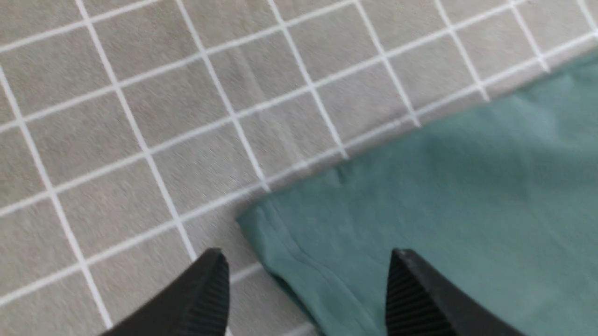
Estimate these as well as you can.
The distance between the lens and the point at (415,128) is 24.7 centimetres.
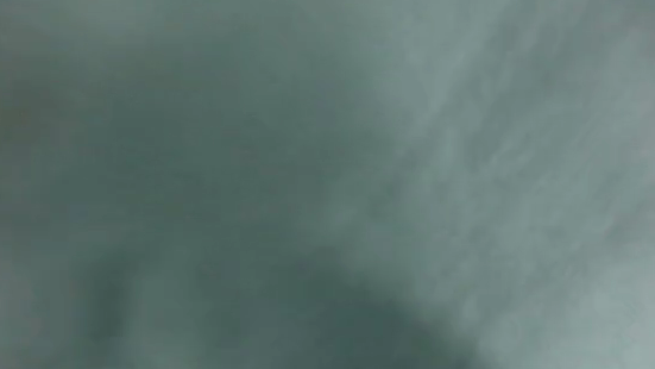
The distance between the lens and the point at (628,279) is 15.1 centimetres.
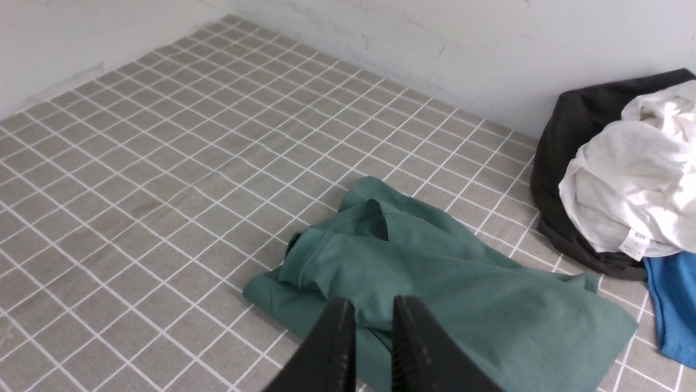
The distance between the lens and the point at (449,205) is 63.3 centimetres.
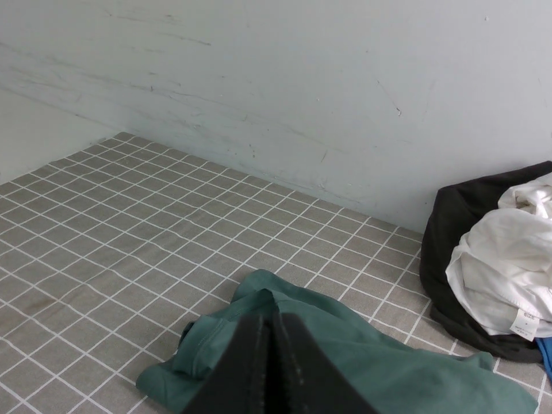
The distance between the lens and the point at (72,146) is 103.1 centimetres.
